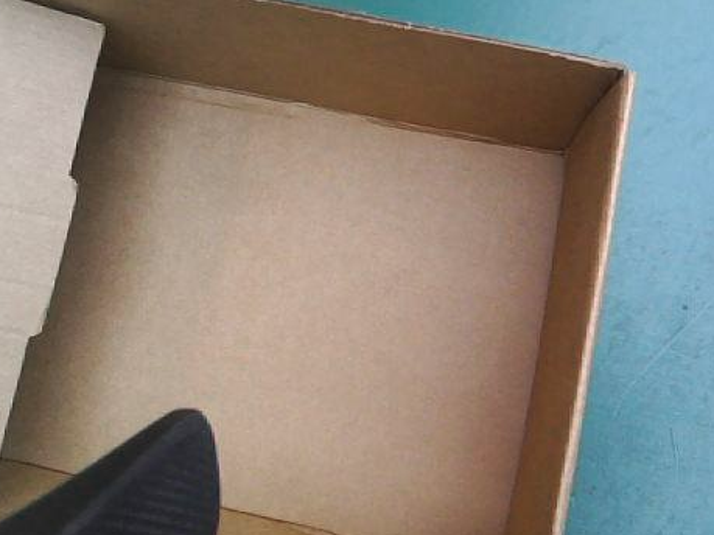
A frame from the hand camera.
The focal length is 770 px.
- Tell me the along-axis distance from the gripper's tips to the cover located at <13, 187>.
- around 0.158 m
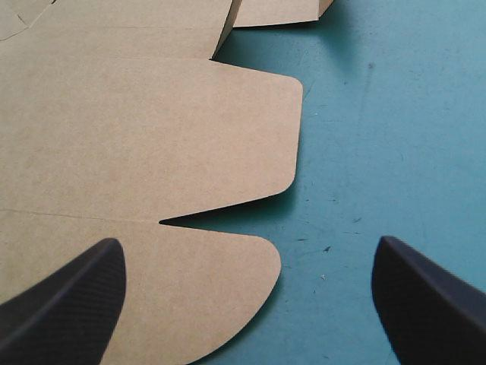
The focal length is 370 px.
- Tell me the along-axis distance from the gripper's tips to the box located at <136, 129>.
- around 0.239 m
